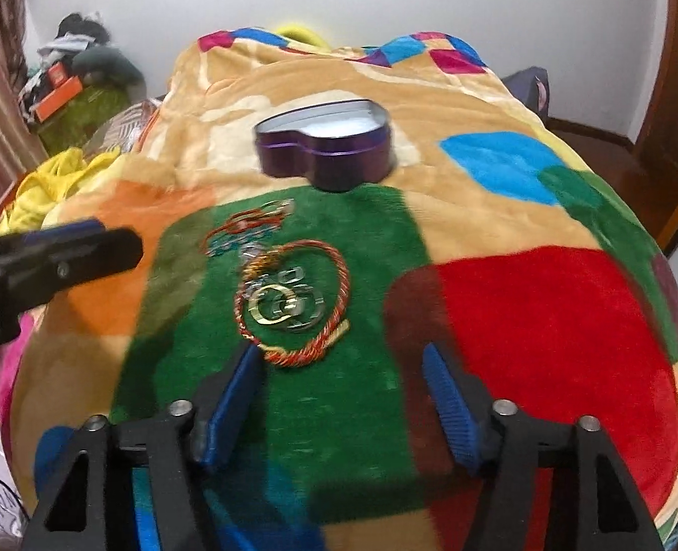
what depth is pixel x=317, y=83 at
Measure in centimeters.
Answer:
I'd estimate 30.3cm.
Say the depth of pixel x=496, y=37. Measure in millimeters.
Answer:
1007mm from the camera.
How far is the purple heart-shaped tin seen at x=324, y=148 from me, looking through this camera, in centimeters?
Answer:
16.9cm, roughly.
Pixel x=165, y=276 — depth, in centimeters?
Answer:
15.3cm, roughly.
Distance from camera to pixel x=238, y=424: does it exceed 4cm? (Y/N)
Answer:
Y
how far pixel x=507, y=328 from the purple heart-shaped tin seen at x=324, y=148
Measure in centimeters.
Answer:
It comes to 13.5cm.
